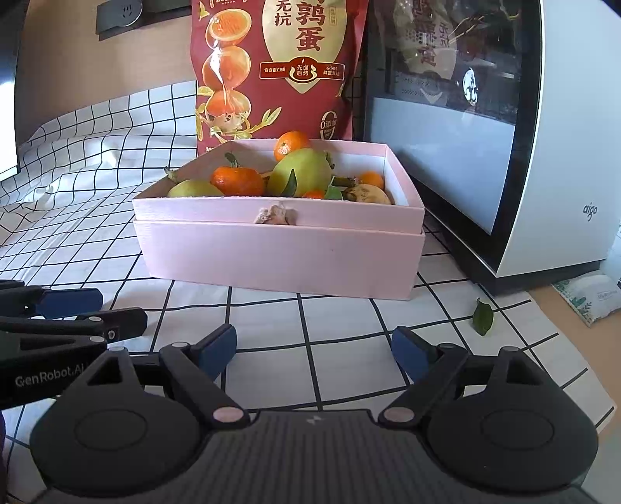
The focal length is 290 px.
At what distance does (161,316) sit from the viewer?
180mm

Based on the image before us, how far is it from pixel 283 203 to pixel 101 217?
1.027 feet

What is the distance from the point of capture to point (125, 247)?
0.830 feet

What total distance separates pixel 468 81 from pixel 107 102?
0.582m

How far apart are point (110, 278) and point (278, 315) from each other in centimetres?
16.2

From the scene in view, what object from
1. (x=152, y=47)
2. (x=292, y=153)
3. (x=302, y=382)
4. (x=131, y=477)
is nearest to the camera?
(x=131, y=477)

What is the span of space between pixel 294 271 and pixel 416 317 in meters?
0.088

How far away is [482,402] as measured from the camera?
0.055 m

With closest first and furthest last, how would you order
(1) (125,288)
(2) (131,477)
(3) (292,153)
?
(2) (131,477) → (1) (125,288) → (3) (292,153)

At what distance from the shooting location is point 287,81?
1.105 feet

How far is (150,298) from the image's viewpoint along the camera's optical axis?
0.194 metres

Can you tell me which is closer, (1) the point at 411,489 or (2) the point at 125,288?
(1) the point at 411,489

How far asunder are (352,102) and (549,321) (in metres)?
0.375

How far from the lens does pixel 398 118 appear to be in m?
0.316

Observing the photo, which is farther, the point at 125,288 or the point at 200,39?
the point at 200,39

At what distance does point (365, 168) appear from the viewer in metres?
0.323

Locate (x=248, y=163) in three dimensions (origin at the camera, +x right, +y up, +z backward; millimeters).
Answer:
(-81, 122, -334)

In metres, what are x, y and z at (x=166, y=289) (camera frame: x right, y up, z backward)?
(-0.115, -0.021, -0.203)

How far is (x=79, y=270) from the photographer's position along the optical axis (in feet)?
0.720

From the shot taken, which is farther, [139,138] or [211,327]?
[139,138]

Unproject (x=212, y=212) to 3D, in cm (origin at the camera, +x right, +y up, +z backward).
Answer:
(-6.4, 3.1, -17.1)

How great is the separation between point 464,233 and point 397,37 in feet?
0.880

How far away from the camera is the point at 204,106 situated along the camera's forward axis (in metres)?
0.376
